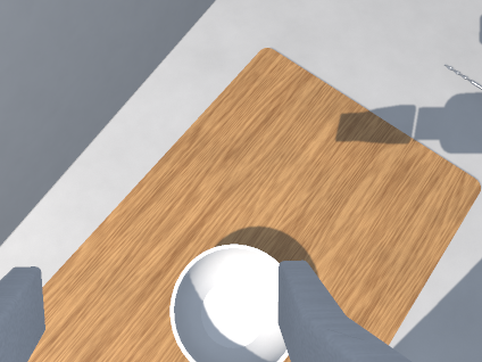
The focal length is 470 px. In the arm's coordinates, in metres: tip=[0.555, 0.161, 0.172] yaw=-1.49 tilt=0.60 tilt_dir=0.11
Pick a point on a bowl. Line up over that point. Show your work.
Bowl: pixel (230, 313)
Where the gripper would land if it went straight down: (189, 336)
Gap right in the image ≈ 0.032 m
Gap up in the image ≈ 0.016 m
Image right, in the arm's axes = (cos(yaw), sin(yaw)) = (cos(-1.49), sin(-1.49)) = (0.081, -0.997)
Image up, in the arm's axes = (-sin(yaw), cos(yaw)) = (0.997, 0.081)
Move = gap right × image right + gap up × image up = 0.032 × (0.081, -0.997) + 0.016 × (0.997, 0.081) = (0.019, -0.031) m
New position = tip + move = (0.555, 0.161) + (0.019, -0.031) = (0.574, 0.130) m
Length of the move = √(0.019² + (-0.031)²) = 0.036 m
Lined up before the move (within 0.02 m)? 0.036 ≥ 0.02, so no
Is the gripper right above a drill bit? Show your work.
Drill bit: pixel (471, 81)
Where the gripper would land if it went straight down: (189, 336)
Gap right in the image ≈ 0.283 m
Gap up in the image ≈ 0.229 m
Image right, in the arm's axes = (cos(yaw), sin(yaw)) = (cos(-1.49), sin(-1.49)) = (0.081, -0.997)
Image up, in the arm's axes = (-sin(yaw), cos(yaw)) = (0.997, 0.081)
Move = gap right × image right + gap up × image up = 0.283 × (0.081, -0.997) + 0.229 × (0.997, 0.081) = (0.251, -0.264) m
New position = tip + move = (0.555, 0.161) + (0.251, -0.264) = (0.806, -0.103) m
Length of the move = √(0.251² + (-0.264)²) = 0.364 m
Lined up (within 0.02 m)? 0.364 ≥ 0.02, so no
